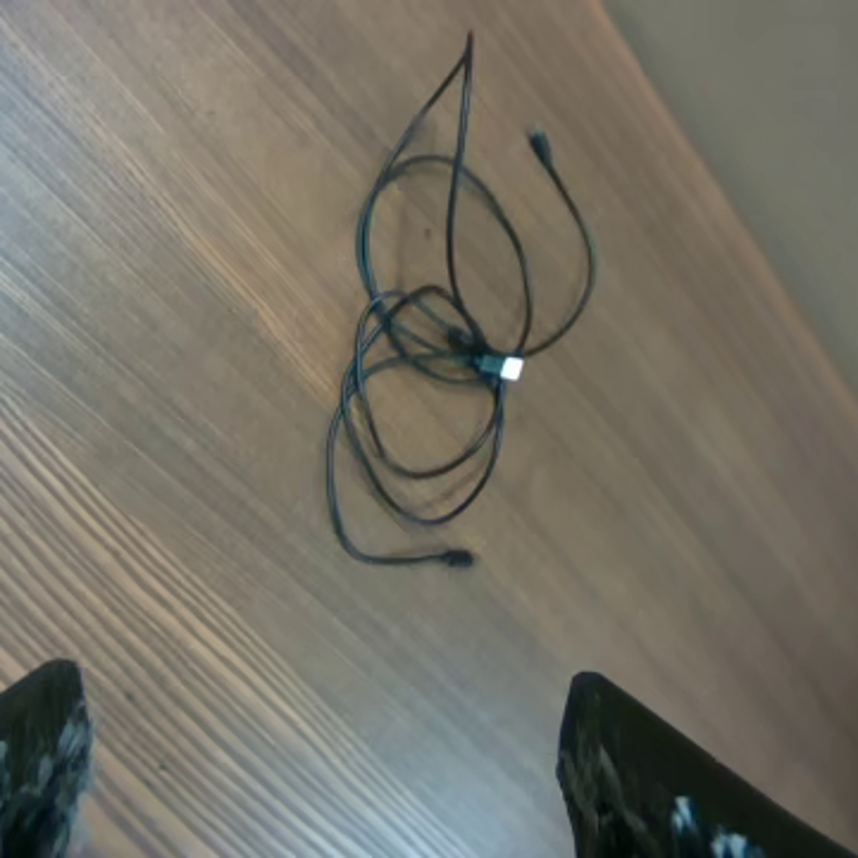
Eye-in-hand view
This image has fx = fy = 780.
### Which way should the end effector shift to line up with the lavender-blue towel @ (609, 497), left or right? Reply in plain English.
I don't see any lavender-blue towel in this image.

